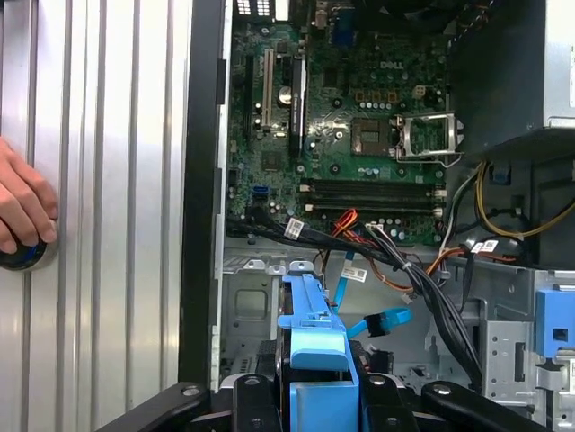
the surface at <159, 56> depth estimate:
0.417 meters
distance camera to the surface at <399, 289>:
0.393 meters
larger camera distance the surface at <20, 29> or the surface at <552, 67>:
the surface at <20, 29>
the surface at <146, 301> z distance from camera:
0.412 meters
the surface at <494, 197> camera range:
0.412 meters
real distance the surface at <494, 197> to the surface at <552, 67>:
0.178 meters
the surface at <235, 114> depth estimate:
0.398 meters
